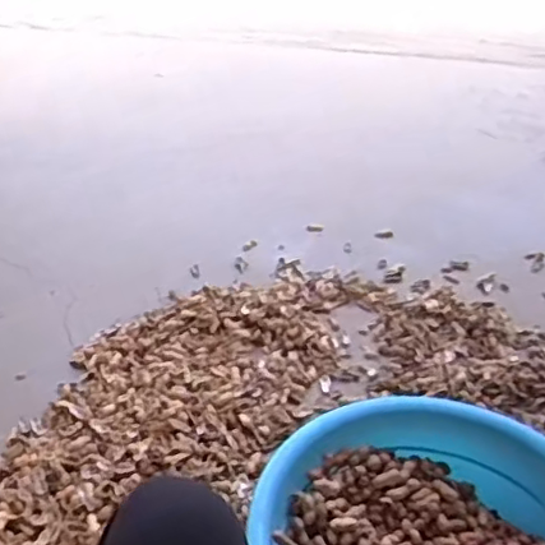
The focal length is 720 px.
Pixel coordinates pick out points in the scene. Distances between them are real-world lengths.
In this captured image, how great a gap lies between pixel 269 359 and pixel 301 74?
1.004 m

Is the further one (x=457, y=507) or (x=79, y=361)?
(x=79, y=361)

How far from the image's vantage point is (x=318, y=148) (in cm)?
181.9

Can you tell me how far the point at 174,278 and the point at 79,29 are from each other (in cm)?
131.4

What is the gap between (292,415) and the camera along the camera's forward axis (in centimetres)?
120.2

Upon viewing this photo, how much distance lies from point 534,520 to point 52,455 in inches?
26.86

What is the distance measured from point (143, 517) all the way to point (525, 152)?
150.4 centimetres

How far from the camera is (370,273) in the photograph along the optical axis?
1508 millimetres

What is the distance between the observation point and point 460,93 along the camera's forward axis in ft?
6.732

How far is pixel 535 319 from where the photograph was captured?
1.425m

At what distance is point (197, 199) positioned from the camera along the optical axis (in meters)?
1.628

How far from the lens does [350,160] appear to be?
177.6 cm

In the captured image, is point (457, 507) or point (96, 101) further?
point (96, 101)

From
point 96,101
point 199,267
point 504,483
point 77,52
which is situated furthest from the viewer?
point 77,52

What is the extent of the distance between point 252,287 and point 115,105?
838 millimetres

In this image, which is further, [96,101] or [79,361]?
[96,101]

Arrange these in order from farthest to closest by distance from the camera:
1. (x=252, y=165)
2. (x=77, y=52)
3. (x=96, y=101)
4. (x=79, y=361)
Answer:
(x=77, y=52) > (x=96, y=101) > (x=252, y=165) > (x=79, y=361)

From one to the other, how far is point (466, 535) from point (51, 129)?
4.611 feet

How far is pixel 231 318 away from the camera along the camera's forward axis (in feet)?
4.438

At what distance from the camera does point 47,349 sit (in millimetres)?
1284

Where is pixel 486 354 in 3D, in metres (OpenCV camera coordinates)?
(0.372, 0.145, 1.334)

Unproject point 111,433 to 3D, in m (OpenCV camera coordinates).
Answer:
(-0.256, 0.254, 1.105)

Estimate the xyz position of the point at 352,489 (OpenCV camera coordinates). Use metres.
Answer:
(0.105, 0.294, 0.992)
